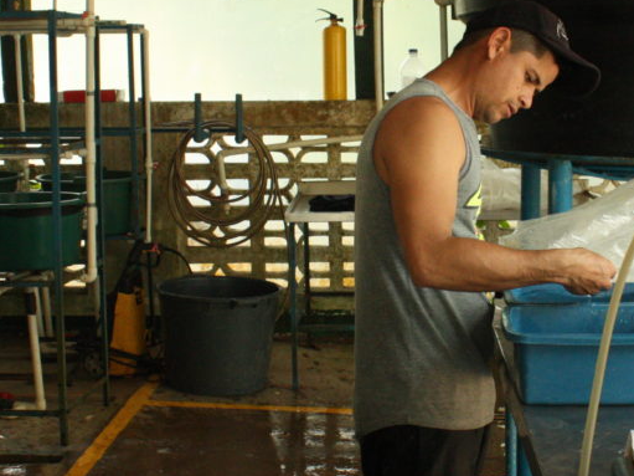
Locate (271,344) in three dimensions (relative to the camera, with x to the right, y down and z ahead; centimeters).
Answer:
(-23, 54, 545)

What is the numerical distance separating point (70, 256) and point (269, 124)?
5.62 feet

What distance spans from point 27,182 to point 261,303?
1539 millimetres

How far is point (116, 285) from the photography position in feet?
20.3

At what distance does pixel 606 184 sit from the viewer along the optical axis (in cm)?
491

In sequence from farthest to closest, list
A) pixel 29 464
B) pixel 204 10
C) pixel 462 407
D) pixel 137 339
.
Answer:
pixel 204 10 → pixel 137 339 → pixel 29 464 → pixel 462 407

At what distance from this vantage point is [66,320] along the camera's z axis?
659cm

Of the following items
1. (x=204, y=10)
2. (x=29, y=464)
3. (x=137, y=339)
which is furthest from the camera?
(x=204, y=10)

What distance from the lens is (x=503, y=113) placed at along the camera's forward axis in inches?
84.6

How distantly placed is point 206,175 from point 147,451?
221 centimetres

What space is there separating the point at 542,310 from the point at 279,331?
4.59 meters

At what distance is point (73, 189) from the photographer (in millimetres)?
5643

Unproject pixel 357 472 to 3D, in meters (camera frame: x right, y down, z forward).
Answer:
(0.16, 0.92, 4.16)

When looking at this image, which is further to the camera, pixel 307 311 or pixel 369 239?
pixel 307 311

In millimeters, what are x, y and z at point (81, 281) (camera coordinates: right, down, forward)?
(-1304, 244, 6099)

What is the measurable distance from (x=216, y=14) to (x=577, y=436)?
216 inches

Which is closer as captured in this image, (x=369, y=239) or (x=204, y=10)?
(x=369, y=239)

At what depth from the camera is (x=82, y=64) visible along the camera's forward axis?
6.88 metres

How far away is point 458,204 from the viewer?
2095 millimetres

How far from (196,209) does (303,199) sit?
41.3 inches

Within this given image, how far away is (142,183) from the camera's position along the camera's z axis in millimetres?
6136

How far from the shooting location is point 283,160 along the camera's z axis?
6.42m
